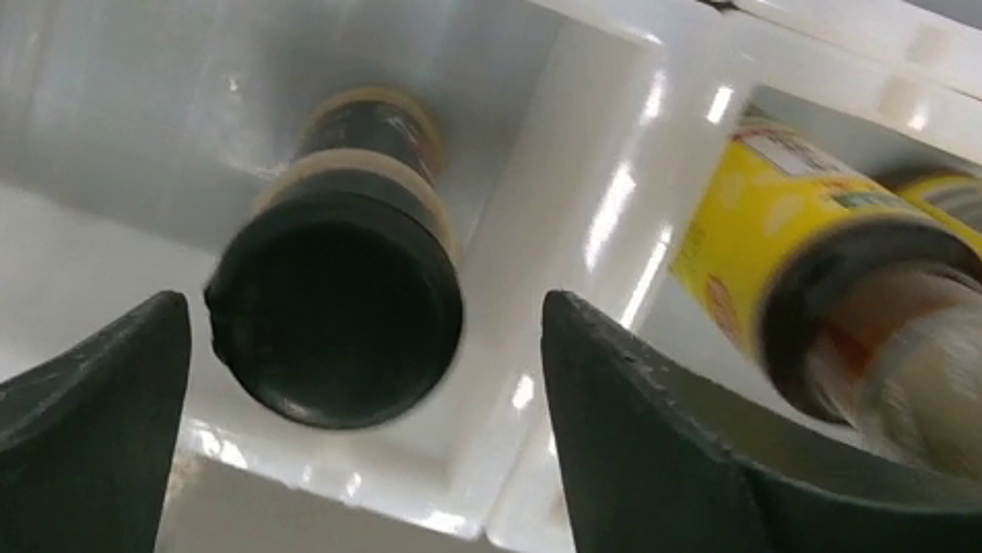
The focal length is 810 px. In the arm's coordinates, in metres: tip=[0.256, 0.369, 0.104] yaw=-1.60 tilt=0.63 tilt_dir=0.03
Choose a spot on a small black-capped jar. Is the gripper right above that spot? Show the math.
Small black-capped jar: pixel (333, 294)
Where the gripper would land: (365, 308)
Error right in the image: about -0.004 m
Error up in the image: about 0.012 m
Image right, in the arm's axes = (cos(yaw), sin(yaw)) = (cos(-1.60), sin(-1.60)) = (-0.029, -1.000)
Image up, in the arm's axes = (-sin(yaw), cos(yaw)) = (1.000, -0.029)
Move = error right * image right + error up * image up = -0.004 * (-0.029, -1.000) + 0.012 * (1.000, -0.029) = (0.012, 0.004) m
Target = tip + move = (0.256, 0.369) + (0.012, 0.004) = (0.268, 0.373) m
Distance to move = sqrt(0.012^2 + 0.004^2) = 0.013 m
Lined up (within 0.02 m)? 0.013 < 0.02, so yes
